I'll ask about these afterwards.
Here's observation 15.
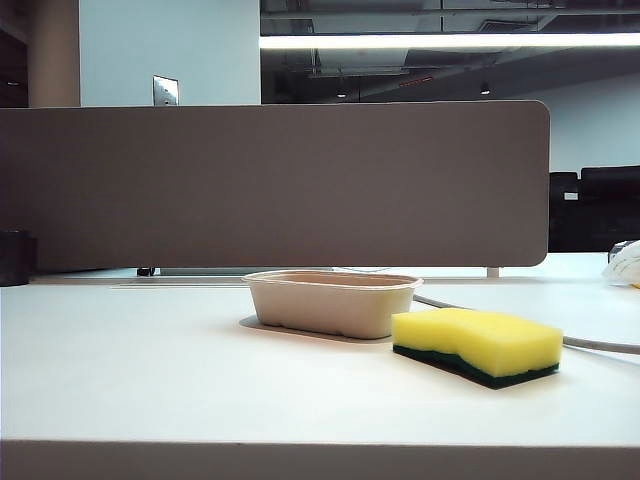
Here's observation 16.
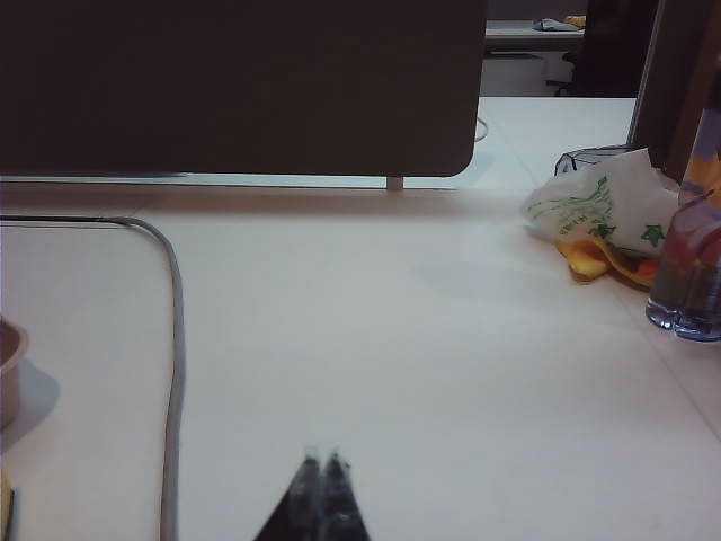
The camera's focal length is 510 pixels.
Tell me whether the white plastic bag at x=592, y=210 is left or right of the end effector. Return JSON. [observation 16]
{"answer": "right"}

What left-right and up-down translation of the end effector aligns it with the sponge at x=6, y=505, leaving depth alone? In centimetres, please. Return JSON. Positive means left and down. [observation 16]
{"left_cm": 18.1, "down_cm": 16.2}

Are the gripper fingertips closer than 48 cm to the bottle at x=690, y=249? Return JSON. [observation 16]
{"answer": true}

